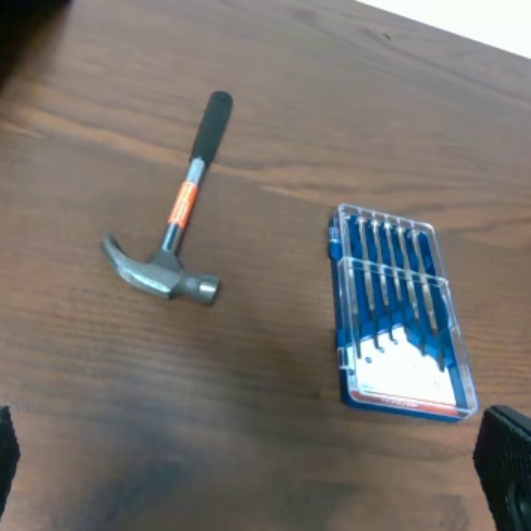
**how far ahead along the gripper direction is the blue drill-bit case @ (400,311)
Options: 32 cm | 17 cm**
17 cm

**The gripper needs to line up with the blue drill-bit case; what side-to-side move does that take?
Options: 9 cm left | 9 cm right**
9 cm right

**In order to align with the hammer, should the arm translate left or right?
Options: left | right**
left

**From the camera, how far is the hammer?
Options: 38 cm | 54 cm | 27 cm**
27 cm

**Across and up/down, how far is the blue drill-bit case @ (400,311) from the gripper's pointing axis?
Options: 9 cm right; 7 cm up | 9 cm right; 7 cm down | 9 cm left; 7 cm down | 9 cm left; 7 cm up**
9 cm right; 7 cm down

